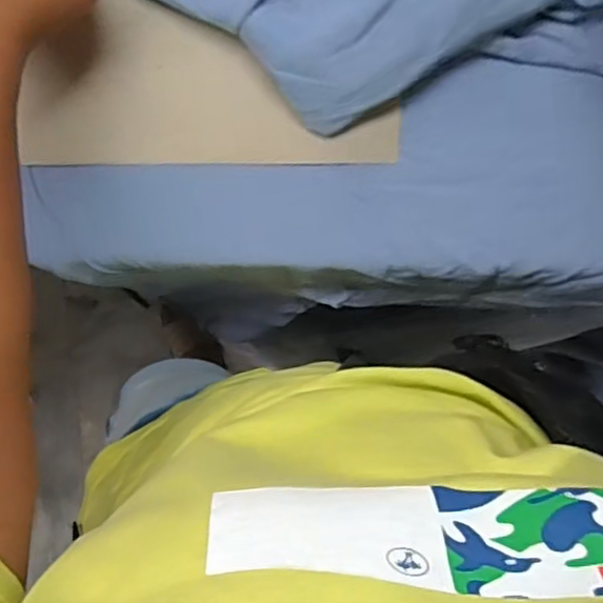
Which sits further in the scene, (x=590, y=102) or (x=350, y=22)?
(x=590, y=102)

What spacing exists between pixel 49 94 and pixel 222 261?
15.8 centimetres

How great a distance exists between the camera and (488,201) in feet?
1.570

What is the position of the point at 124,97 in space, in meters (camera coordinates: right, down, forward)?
(-0.122, -0.134, 0.446)

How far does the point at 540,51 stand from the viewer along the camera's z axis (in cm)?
47.1

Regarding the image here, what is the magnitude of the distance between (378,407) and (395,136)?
0.205 metres

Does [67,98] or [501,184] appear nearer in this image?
[67,98]

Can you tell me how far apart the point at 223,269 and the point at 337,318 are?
0.240 meters

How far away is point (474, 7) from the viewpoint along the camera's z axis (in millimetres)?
434

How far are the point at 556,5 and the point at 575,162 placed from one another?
0.308 feet

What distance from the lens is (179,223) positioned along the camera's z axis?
462 mm

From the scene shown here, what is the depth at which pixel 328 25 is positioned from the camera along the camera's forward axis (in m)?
0.421

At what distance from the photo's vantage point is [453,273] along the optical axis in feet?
1.576

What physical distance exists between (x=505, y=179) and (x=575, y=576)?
0.319 metres

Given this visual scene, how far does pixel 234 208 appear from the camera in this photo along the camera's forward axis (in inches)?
18.31

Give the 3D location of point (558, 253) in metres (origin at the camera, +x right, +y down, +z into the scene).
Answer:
(0.164, -0.027, 0.486)

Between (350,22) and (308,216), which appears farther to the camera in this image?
(308,216)

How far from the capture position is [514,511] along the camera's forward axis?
226mm

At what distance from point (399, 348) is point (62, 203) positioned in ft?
1.269

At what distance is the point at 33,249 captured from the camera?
432 millimetres

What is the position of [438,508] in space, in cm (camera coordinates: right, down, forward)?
(4.4, 7.0, 22.2)
